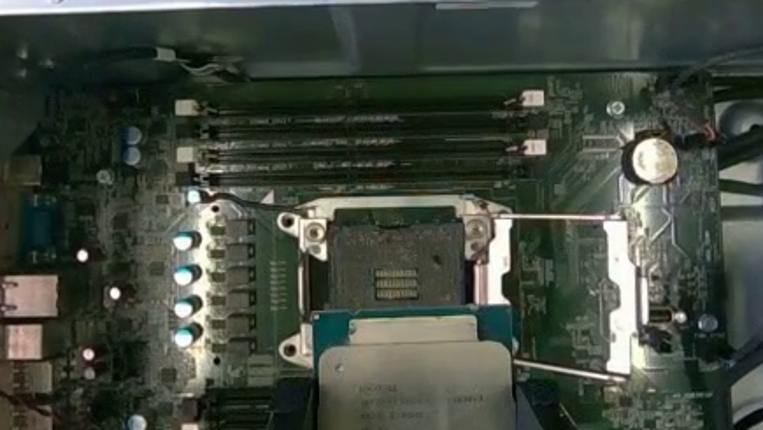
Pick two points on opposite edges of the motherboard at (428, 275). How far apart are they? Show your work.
Actual size ≈ 29.9 cm
Endpoints: (6, 273), (721, 278)
Size in pixels = √((721 − 6)² + (278 − 273)²) = 715 px
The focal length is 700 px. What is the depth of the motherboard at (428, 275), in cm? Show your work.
Depth = focal length × actual size ÷ size in pixels = 700 × 29.9 ÷ 715 = 29.3 cm
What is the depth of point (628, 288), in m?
0.266
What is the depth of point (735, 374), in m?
0.271
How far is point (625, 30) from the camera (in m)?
0.234
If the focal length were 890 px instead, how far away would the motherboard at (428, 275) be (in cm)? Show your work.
Depth = focal length × actual size ÷ size in pixels = 890 × 29.9 ÷ 715 = 37.2 cm
